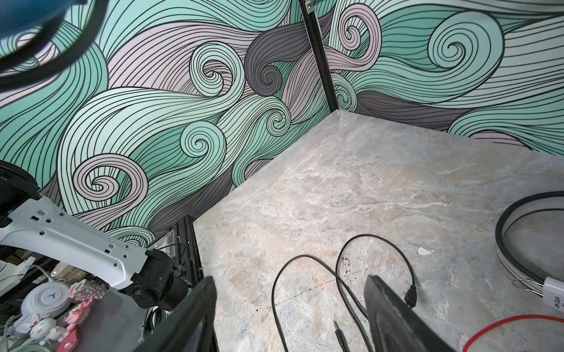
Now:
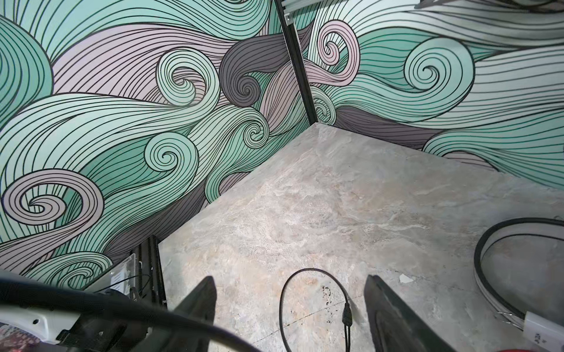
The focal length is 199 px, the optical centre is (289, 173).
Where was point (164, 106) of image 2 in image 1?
[196, 96]
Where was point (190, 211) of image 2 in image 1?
[220, 193]
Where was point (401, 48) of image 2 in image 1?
[424, 27]
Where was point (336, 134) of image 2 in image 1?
[357, 119]
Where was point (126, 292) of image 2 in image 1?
[170, 257]
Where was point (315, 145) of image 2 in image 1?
[335, 131]
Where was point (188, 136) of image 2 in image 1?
[217, 125]
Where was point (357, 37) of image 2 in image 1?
[378, 19]
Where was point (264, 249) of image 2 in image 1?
[287, 225]
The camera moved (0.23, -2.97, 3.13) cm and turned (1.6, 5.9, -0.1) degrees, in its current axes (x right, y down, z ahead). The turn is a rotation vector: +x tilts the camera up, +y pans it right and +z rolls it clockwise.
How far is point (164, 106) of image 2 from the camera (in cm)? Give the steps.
Same point in image 1: (196, 96)
Lens distortion: small
Corrected for the turn = (196, 96) rotated by (-1.6, -5.9, 0.1) degrees = (171, 98)
Disparity in y = 98 - 106 = -8 px, too small to triangulate
Depth: about 57.1 cm
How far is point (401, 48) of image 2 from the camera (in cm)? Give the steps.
Same point in image 1: (424, 27)
Lens distortion: small, but non-square pixels can throw off triangulation
Depth: about 46.6 cm
